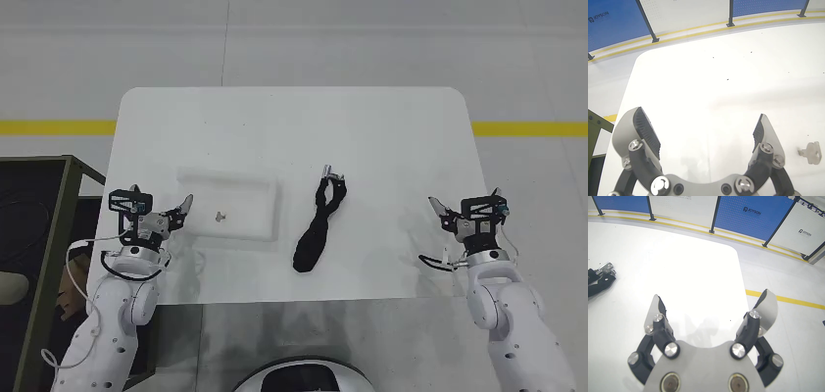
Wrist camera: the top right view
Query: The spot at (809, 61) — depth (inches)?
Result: Around 11.2 in.
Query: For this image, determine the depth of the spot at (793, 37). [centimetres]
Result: 35.5 cm or so.
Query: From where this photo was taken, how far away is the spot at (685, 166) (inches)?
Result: It's 6.0 in away.
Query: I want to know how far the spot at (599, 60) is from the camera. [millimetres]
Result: 2028 mm.
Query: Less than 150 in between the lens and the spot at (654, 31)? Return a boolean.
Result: true
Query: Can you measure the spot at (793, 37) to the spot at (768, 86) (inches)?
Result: 9.4 in or so.
